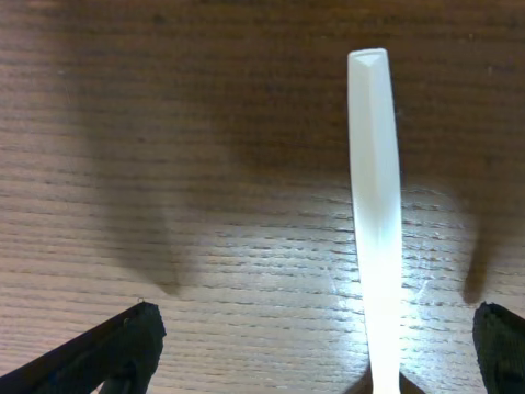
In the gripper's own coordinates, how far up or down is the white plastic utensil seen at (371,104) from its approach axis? 56 millimetres up
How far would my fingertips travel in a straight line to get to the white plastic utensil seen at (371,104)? About 58 millimetres
